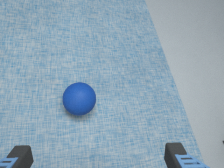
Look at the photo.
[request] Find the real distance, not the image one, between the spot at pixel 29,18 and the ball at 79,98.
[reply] 19.0 centimetres.
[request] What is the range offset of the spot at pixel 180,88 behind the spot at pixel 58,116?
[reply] 133.2 centimetres.
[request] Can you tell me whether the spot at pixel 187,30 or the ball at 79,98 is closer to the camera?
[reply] The ball at 79,98.
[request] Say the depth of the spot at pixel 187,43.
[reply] 191.9 centimetres.
